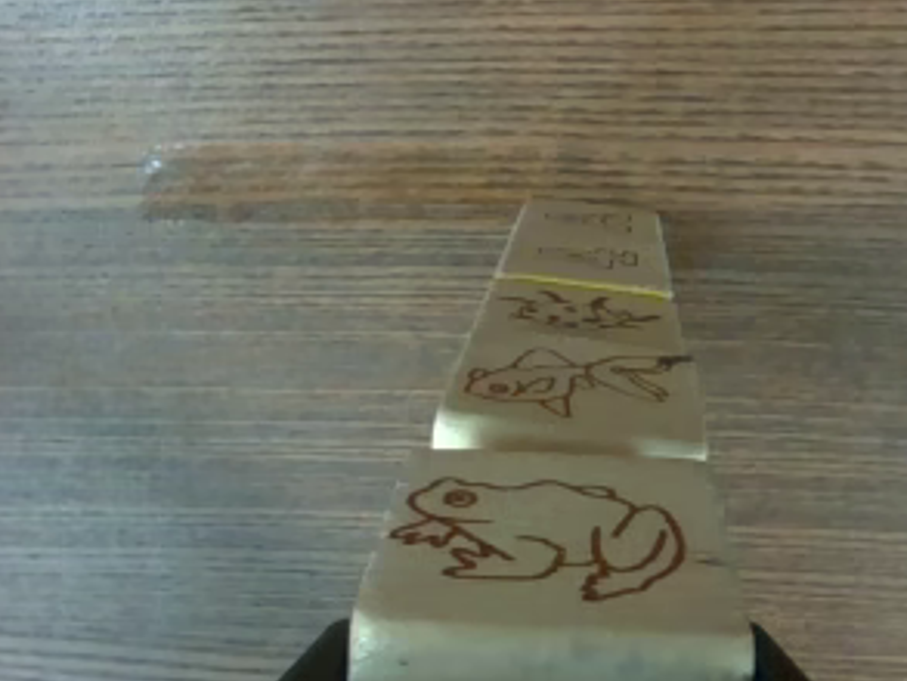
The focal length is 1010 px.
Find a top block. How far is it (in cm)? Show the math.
Pixel: (580, 242)
Endpoints: (513, 237), (664, 254)
Span in pixels = sqrt((664 - 513)^2 + (254 - 237)^2) = 152 px
Physical span ≈ 2.8 cm
Depth = focal length * physical span / span in pixels = 1010 * 2.8 / 152 = 18.6 cm
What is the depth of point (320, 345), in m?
0.24
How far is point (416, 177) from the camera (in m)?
0.22
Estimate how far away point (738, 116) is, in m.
0.21
